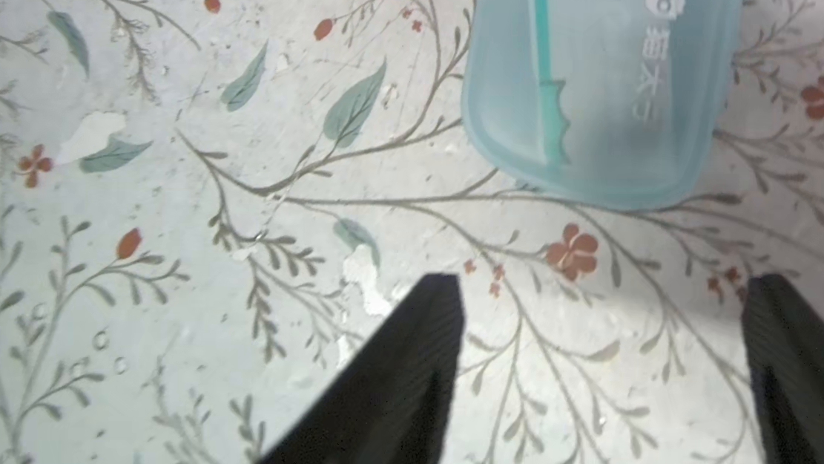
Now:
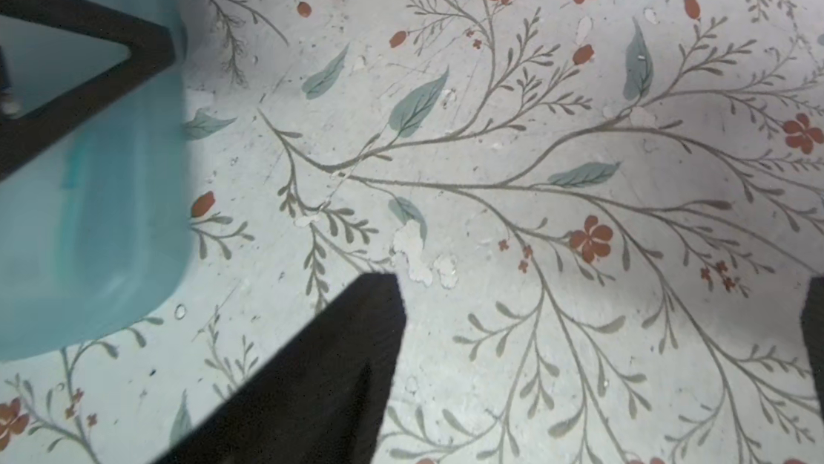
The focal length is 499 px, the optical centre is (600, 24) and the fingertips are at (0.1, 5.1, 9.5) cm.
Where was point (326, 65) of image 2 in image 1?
[245, 69]
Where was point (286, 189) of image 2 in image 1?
[217, 218]
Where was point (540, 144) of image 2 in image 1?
[502, 142]
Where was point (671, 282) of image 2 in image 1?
[672, 297]
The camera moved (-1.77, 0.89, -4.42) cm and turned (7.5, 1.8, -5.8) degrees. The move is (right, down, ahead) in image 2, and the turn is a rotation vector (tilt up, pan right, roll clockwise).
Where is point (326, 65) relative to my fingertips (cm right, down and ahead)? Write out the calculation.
In image 1: (245, 69)
Lens distortion: small
Without the rotation = (245, 69) rotated by (-7.5, -1.8, 5.8) degrees = (209, 99)
Parallax in x = 209 - 326 = -117 px
Pixels from centre = 209 - 600 = -391 px
Depth = (focal length · move right - pixels from centre · move ahead) / parallax = (499 · (-1.77) - (-391) · (-4.42)) / (-117) = (-883.23 - 1728.22) / (-117) = -2611.45 / (-117) = 22.3 cm
Right of the camera = (x - centre x) · depth / focal length = (326 - 600) · 22.3 / 499 = -12.2 cm
Down from the camera = (y - centre y) · depth / focal length = (65 - 24) · 22.3 / 499 = 1.8 cm
From the fingertips = (right, down, depth) - fingertips = (-12.2, 1.8, 22.3) - (0.1, 5.1, 9.5) = (-12.3, -3.3, 12.8) cm
If I closed now, would that point be between the fingertips? no
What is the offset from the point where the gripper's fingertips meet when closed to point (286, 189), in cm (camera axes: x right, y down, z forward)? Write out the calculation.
In image 1: (217, 218)
Lens distortion: small
Without the rotation = (217, 218) rotated by (-7.5, -1.8, 5.8) degrees = (145, 259)
Parallax in x = 145 - 286 = -141 px
Pixels from centre = 145 - 600 = -455 px
Depth = (focal length · move right - pixels from centre · move ahead) / parallax = (499 · (-1.77) - (-455) · (-4.42)) / (-141) = (-883.23 - 2011.1) / (-141) = -2894.33 / (-141) = 20.5 cm
Right of the camera ≈ -12.9 cm
Down from the camera ≈ 6.3 cm
From the fingertips = (right, down, depth) - fingertips = (-12.9, 6.3, 20.5) - (0.1, 5.1, 9.5) = (-13.0, 1.2, 11.0) cm
If I closed now, would that point be between the fingertips? no
